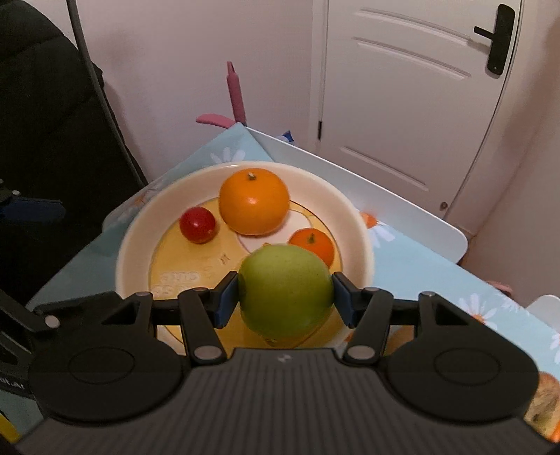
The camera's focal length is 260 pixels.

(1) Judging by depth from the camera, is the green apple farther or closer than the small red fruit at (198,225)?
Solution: closer
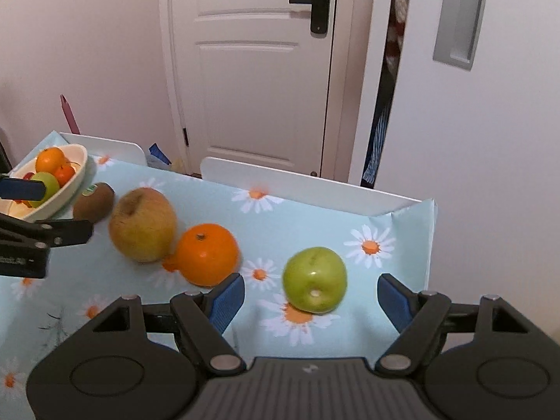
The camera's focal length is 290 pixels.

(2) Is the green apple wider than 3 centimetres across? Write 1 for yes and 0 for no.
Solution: 1
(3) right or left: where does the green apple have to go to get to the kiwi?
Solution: left
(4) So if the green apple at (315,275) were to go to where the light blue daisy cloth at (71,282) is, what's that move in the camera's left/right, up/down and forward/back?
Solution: left by 25.9 centimetres / down by 2.9 centimetres / forward by 1.3 centimetres
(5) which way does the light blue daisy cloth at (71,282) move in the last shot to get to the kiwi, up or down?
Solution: up
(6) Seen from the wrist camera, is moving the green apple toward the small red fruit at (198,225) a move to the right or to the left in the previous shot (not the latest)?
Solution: left
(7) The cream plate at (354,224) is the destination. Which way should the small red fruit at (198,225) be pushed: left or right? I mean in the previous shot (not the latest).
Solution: right
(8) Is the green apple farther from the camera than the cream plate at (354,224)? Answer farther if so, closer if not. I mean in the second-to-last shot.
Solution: closer
